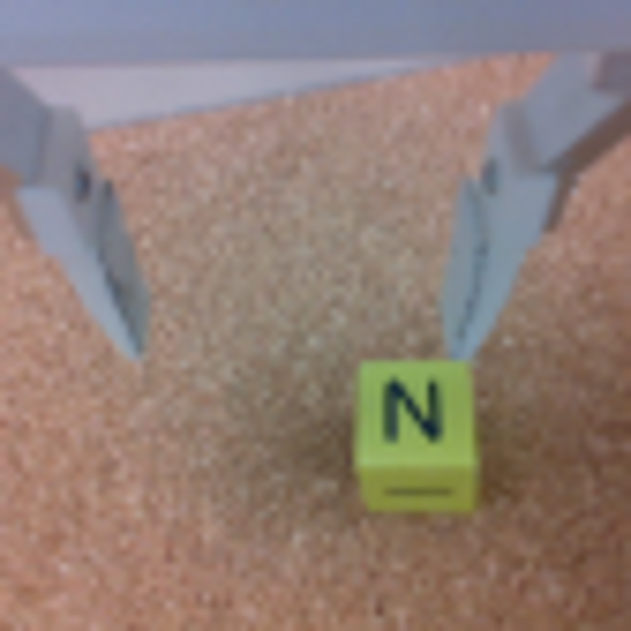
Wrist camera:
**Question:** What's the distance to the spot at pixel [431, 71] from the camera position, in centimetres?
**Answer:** Close to 35.3 centimetres.

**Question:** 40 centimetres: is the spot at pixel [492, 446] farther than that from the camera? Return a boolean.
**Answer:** False

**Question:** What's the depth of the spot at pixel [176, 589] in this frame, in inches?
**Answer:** 9.8 inches or so.

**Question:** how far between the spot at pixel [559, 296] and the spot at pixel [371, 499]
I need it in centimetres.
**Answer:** Just about 10.3 centimetres.

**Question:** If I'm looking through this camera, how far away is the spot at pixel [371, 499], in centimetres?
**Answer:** Somewhere near 24.5 centimetres.

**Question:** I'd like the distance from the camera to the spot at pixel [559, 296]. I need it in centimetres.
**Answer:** 28.5 centimetres or so.

